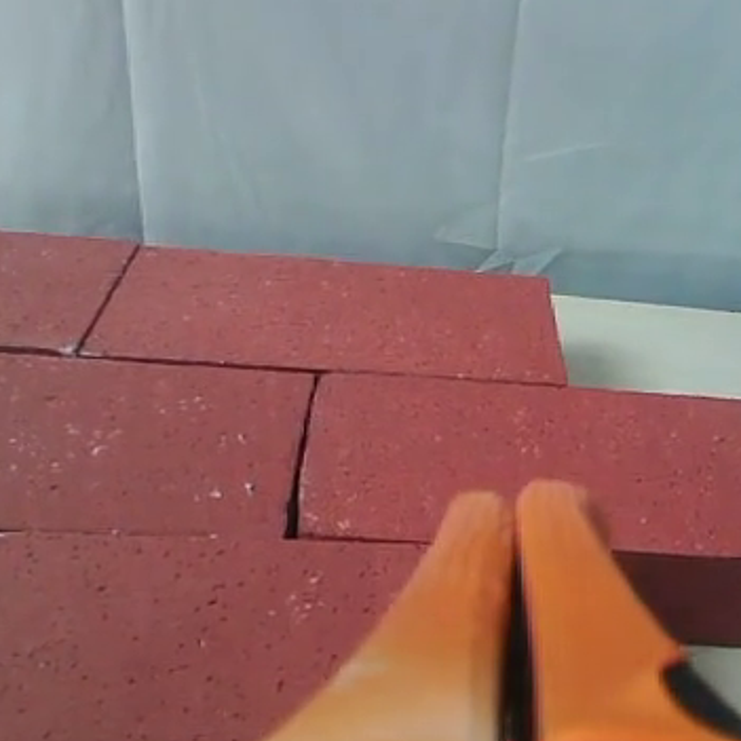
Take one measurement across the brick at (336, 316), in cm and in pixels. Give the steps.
Real span ≈ 23.4 cm
Edges: (112, 300), (556, 332)
Apparent span = √((556 − 112)² + (332 − 300)²) = 445 px
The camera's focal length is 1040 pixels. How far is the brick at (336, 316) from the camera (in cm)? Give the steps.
Depth = focal length × real span / apparent span = 1040 × 23.4 / 445 = 54.7 cm
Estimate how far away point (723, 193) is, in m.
0.740
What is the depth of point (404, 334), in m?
0.550
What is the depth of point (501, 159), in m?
0.724
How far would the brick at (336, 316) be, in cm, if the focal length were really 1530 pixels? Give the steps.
Depth = focal length × real span / apparent span = 1530 × 23.4 / 445 = 80.5 cm
